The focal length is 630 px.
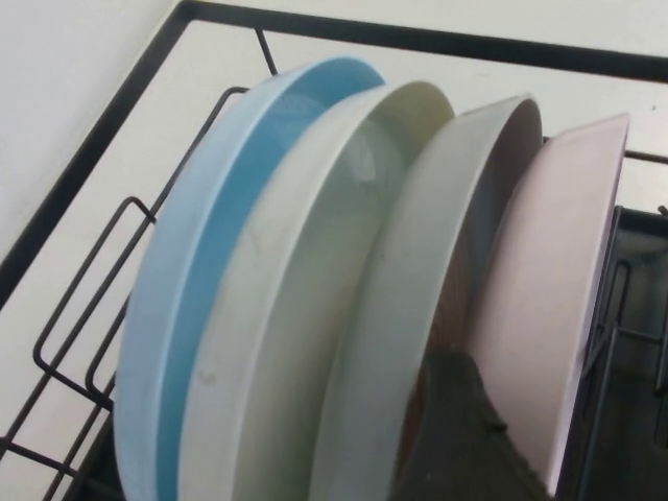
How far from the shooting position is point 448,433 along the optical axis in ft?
0.259

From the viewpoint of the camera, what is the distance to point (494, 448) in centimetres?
7.5

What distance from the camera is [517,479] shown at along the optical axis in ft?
0.218

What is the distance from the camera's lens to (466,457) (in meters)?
0.072

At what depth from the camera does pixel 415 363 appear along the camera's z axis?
0.366 feet
